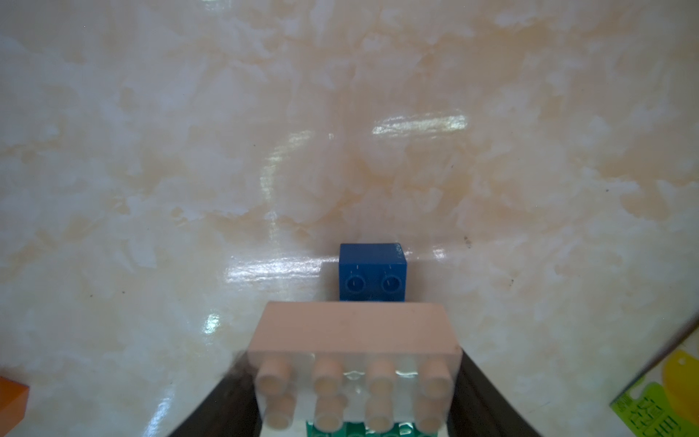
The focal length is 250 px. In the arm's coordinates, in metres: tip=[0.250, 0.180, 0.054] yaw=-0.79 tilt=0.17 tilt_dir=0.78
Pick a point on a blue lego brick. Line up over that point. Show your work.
Blue lego brick: at (372, 264)
Spot straight below the gripper: (349, 354)
Error right in the picture ≈ 0.010 m
Error up in the picture ≈ 0.026 m
Picture right, in the arm's axes = (cos(yaw), sin(yaw)) = (cos(-0.79), sin(-0.79)) = (0.704, -0.710)
Picture up, in the arm's axes = (-sin(yaw), cos(yaw)) = (0.710, 0.704)
Move = error right × picture right + error up × picture up = 0.010 × (0.704, -0.710) + 0.026 × (0.710, 0.704) = (0.025, 0.011) m
Target = tip + move = (0.250, 0.180) + (0.025, 0.011) = (0.275, 0.191) m
Length of the move = √(0.025² + 0.011²) = 0.027 m
Lined up already (within 0.02 m)? 0.027 ≥ 0.02, so no
